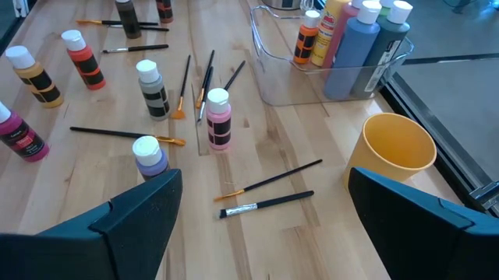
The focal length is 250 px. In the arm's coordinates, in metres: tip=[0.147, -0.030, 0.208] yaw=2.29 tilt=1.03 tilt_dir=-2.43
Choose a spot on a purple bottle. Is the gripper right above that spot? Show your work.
Purple bottle: at (151, 160)
Going straight down, the gripper lands at: (253, 277)
Offset right in the image ≈ -0.110 m
Offset up in the image ≈ 0.095 m
Image right, in the arm's axes = (cos(yaw), sin(yaw)) = (cos(2.29), sin(2.29)) = (-0.659, 0.752)
Image up, in the arm's axes = (-sin(yaw), cos(yaw)) = (-0.752, -0.659)
Move = offset right · image right + offset up · image up = -0.110 · (-0.659, 0.752) + 0.095 · (-0.752, -0.659) = (0.001, -0.145) m
Target = tip + move = (0.147, -0.030) + (0.001, -0.145) = (0.148, -0.175) m
Length of the move = √(0.001² + (-0.145)²) = 0.145 m
Lined up (within 0.02 m)? 0.145 ≥ 0.02, so no
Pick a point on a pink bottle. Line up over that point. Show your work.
Pink bottle: at (219, 113)
Going straight down, the gripper lands at: (253, 277)
Offset right in the image ≈ -0.044 m
Offset up in the image ≈ 0.176 m
Image right, in the arm's axes = (cos(yaw), sin(yaw)) = (cos(2.29), sin(2.29)) = (-0.659, 0.752)
Image up, in the arm's axes = (-sin(yaw), cos(yaw)) = (-0.752, -0.659)
Move = offset right · image right + offset up · image up = -0.044 · (-0.659, 0.752) + 0.176 · (-0.752, -0.659) = (-0.103, -0.149) m
Target = tip + move = (0.147, -0.030) + (-0.103, -0.149) = (0.044, -0.179) m
Length of the move = √((-0.103)² + (-0.149)²) = 0.181 m
Already lined up (within 0.02 m)? 0.181 ≥ 0.02, so no
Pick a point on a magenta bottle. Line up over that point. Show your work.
Magenta bottle: at (19, 137)
Going straight down, the gripper lands at: (253, 277)
Offset right in the image ≈ -0.301 m
Offset up in the image ≈ 0.147 m
Image right, in the arm's axes = (cos(yaw), sin(yaw)) = (cos(2.29), sin(2.29)) = (-0.659, 0.752)
Image up, in the arm's axes = (-sin(yaw), cos(yaw)) = (-0.752, -0.659)
Move = offset right · image right + offset up · image up = -0.301 · (-0.659, 0.752) + 0.147 · (-0.752, -0.659) = (0.088, -0.323) m
Target = tip + move = (0.147, -0.030) + (0.088, -0.323) = (0.235, -0.353) m
Length of the move = √(0.088² + (-0.323)²) = 0.335 m
Already lined up (within 0.02 m)? 0.335 ≥ 0.02, so no
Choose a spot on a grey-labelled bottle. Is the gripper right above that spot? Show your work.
Grey-labelled bottle: at (151, 84)
Going straight down, the gripper lands at: (253, 277)
Offset right in the image ≈ -0.145 m
Offset up in the image ≈ 0.231 m
Image right, in the arm's axes = (cos(yaw), sin(yaw)) = (cos(2.29), sin(2.29)) = (-0.659, 0.752)
Image up, in the arm's axes = (-sin(yaw), cos(yaw)) = (-0.752, -0.659)
Move = offset right · image right + offset up · image up = -0.145 · (-0.659, 0.752) + 0.231 · (-0.752, -0.659) = (-0.078, -0.261) m
Target = tip + move = (0.147, -0.030) + (-0.078, -0.261) = (0.069, -0.291) m
Length of the move = √((-0.078)² + (-0.261)²) = 0.272 m
Lined up (within 0.02 m)? 0.272 ≥ 0.02, so no
